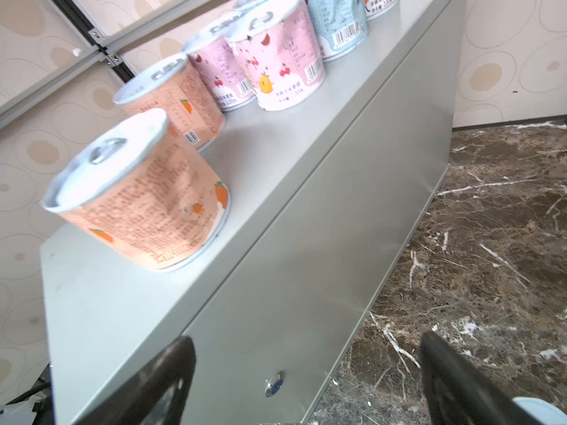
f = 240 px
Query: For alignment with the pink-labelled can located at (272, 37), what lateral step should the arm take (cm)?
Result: left 2.4
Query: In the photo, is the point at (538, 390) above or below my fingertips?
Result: Below.
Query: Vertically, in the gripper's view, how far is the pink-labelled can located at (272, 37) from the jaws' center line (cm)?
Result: up 11.7
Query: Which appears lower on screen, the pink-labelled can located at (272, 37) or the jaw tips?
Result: The jaw tips.
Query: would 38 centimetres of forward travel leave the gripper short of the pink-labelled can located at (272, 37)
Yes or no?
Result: No.
